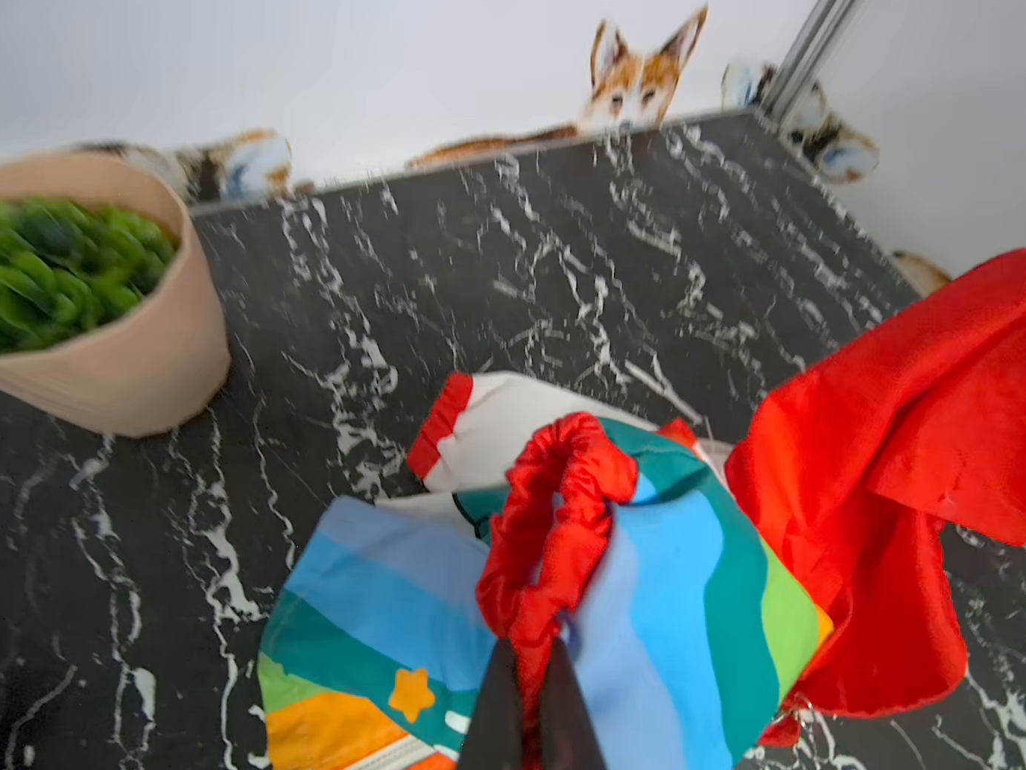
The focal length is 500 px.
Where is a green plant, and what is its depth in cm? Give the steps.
Position in the image: (27, 271)
Edge pixels: (29, 199), (31, 349)
Span in pixels = √((31 - 29)² + (349 - 199)²) = 150 px
Physical span ≈ 7.6 cm
Distance = focal length × physical span / span in pixels = 500 × 7.6 / 150 = 25.3 cm
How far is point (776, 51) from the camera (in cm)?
64.0
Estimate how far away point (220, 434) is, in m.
0.351
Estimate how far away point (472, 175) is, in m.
0.512
